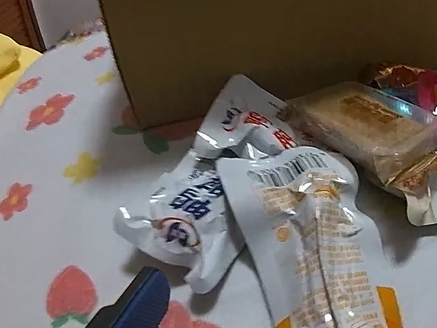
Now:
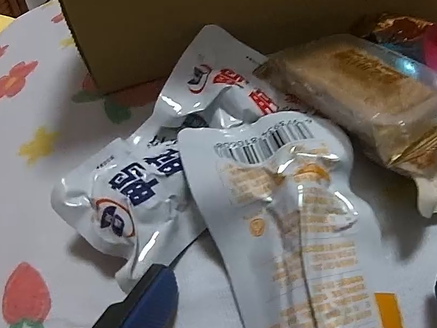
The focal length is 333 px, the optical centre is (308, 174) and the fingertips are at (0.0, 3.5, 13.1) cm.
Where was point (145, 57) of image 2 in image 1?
[183, 99]
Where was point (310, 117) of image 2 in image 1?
[324, 151]
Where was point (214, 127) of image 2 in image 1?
[245, 158]
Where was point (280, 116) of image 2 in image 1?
[299, 150]
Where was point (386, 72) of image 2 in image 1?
[385, 113]
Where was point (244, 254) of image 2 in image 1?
[271, 256]
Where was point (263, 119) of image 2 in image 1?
[285, 153]
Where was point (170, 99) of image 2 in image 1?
[206, 135]
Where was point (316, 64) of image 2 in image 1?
[328, 108]
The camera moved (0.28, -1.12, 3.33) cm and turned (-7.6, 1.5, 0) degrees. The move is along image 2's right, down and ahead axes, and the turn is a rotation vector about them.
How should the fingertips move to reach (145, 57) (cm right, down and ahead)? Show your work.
Same point in image 1: (183, 99)
Lens distortion: too large to triangulate
Estimated depth: about 16.2 cm
Right of the camera: about -9.1 cm
Down from the camera: about -6.6 cm
From the fingertips = (right, down, depth) - fingertips = (-9.1, -6.6, 16.2) - (0.0, 3.5, 13.1) = (-9.1, -10.1, 3.1) cm
Between the fingers? no
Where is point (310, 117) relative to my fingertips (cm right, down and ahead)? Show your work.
Same point in image 1: (324, 151)
Lens distortion: small
With the camera's turn undone = (324, 151) rotated by (7.6, -1.5, 0) degrees = (315, 106)
Shift in y = 106 - 117 = -11 px
Pixels from centre = 106 - 174 = -68 px
Depth = (focal length * move down - pixels from centre * move ahead) / shift = (333 * (-1.12) - (-68) * 3.33) / (-11) = (-372.96 - (-226.44)) / (-11) = -146.52 / (-11) = 13.3 cm
Right of the camera = (x - centre x) * depth / focal length = (310 - 308) * 13.3 / 333 = 0.1 cm
Down from the camera = (y - centre y) * depth / focal length = (117 - 174) * 13.3 / 333 = -2.3 cm
From the fingertips = (right, down, depth) - fingertips = (0.1, -2.3, 13.3) - (0.0, 3.5, 13.1) = (0.1, -5.8, 0.2) cm
Between the fingers? no
